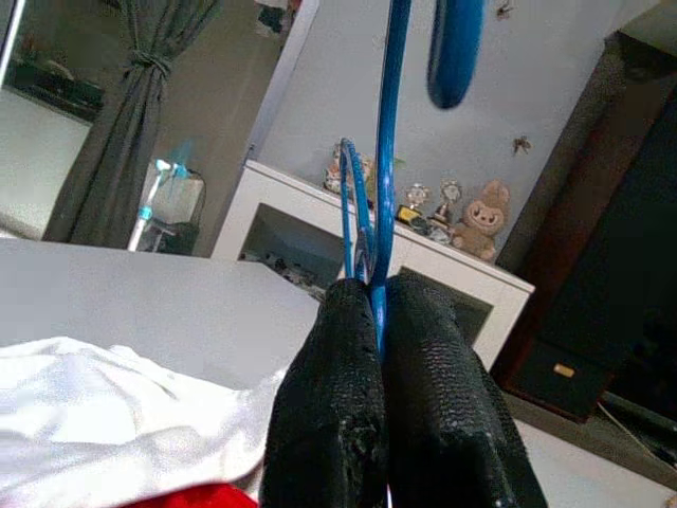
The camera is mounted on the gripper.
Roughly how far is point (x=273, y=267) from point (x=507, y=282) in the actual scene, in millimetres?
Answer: 581 mm
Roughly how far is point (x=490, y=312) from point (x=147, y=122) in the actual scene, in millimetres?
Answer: 1127 mm
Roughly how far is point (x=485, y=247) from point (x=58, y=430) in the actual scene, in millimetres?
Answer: 1245 mm
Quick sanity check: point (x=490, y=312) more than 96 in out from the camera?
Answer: No.
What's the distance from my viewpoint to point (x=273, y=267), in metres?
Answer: I'd say 1.094 m.
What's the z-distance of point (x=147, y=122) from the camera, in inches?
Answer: I'd estimate 51.1 in.
